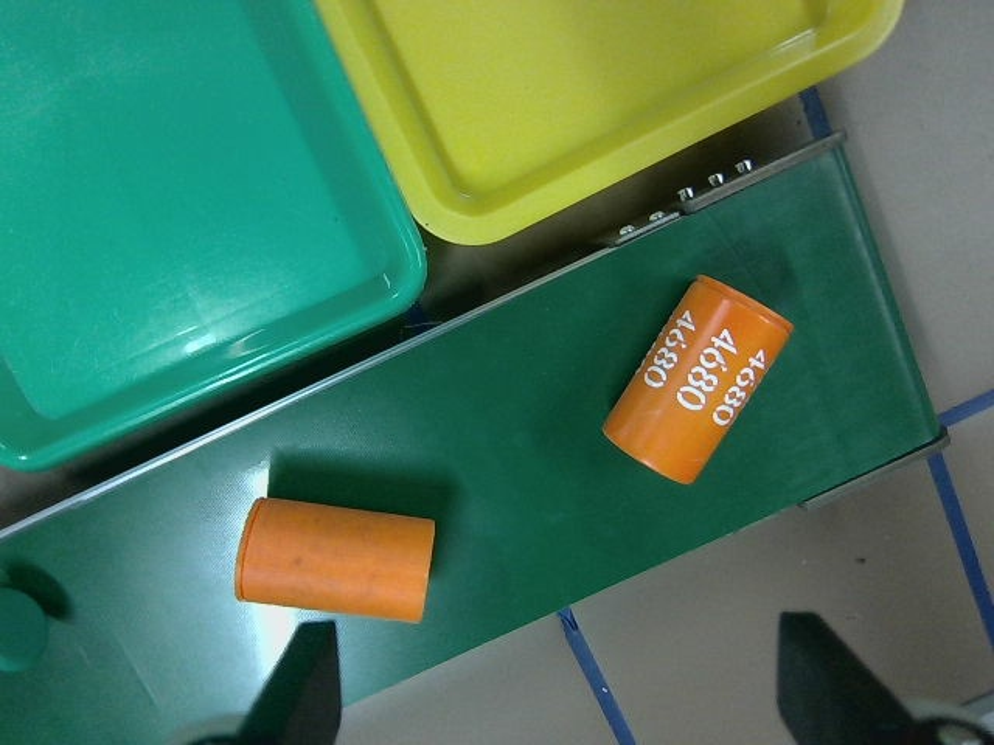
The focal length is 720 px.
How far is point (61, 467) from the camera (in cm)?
39.3
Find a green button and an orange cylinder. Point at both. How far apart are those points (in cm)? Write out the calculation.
Green button: pixel (22, 620), depth ~ 33.3 cm
Orange cylinder: pixel (719, 342), depth ~ 30.3 cm
Difference in the image plane ~ 33.9 cm
Depth difference = 33.3 - 30.3 = 3.0 cm
Distance = sqrt(difference in the image plane**2 + depth difference**2) = sqrt(33.9**2 + 3.0**2) = 34.0 cm
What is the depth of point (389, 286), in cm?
36.0
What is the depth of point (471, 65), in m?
0.362
